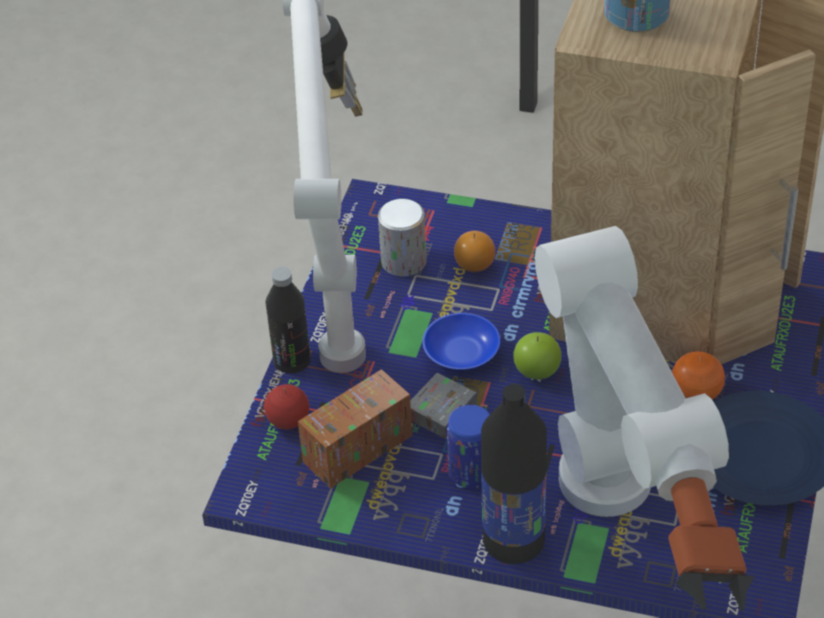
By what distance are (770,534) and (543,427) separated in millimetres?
403

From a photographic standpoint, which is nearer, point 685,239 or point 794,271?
point 685,239

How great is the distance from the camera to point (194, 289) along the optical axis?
13.882 ft

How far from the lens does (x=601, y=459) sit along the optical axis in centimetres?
261.9

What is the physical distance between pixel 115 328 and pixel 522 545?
1766 millimetres

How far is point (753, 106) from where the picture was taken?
2528 mm

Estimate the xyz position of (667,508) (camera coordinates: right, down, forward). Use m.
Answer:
(0.366, 0.286, 2.699)

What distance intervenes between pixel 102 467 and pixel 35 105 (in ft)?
4.022

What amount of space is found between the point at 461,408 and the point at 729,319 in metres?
0.443

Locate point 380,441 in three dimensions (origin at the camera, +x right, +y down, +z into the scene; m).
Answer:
(-0.046, 0.195, 2.766)

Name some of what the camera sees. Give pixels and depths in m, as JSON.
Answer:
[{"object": "box", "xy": [355, 428], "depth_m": 2.705}, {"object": "bottle", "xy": [513, 479], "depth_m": 2.507}]

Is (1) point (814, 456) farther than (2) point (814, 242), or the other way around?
(2) point (814, 242)

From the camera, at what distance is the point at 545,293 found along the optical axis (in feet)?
8.477

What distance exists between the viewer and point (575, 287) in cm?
251.3

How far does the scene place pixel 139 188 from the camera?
4480 mm

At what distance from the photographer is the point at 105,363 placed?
4081mm

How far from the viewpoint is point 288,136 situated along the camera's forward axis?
4592 mm

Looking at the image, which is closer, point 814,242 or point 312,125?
point 312,125
